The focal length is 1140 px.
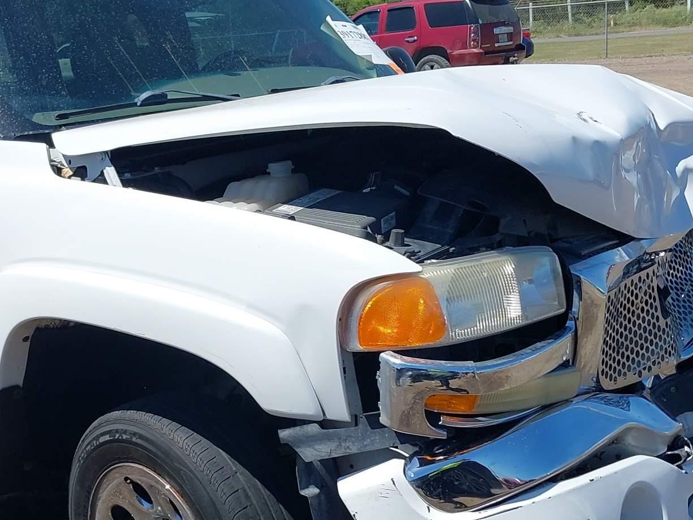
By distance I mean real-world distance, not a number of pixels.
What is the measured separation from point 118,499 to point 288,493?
0.55 metres

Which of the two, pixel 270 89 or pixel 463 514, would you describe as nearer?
pixel 463 514

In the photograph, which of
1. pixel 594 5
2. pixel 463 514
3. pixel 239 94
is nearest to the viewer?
pixel 463 514

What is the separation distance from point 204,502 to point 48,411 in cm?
86

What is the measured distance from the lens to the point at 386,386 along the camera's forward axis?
2.39 meters

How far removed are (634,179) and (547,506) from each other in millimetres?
864

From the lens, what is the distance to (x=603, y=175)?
105 inches

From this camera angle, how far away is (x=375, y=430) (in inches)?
97.8

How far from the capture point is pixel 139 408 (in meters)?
2.87

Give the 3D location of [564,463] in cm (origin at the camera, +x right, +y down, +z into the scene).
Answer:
(45, 43, 244)

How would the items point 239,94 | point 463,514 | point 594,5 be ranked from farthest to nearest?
point 594,5, point 239,94, point 463,514

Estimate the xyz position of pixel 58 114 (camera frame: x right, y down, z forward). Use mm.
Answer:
(-861, -437, 3355)

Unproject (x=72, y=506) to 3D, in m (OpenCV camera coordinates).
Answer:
(-0.76, 0.69, 3.08)

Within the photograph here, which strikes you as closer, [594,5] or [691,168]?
[691,168]

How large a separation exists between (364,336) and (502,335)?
394 mm

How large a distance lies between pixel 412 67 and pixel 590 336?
2.79 meters

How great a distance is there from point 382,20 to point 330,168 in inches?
968

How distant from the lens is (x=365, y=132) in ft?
10.0

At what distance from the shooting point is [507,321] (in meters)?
2.55

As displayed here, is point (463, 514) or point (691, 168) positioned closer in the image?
point (463, 514)

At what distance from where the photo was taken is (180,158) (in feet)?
10.5

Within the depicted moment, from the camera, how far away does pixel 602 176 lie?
266 cm

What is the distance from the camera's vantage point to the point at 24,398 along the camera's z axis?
3187 mm
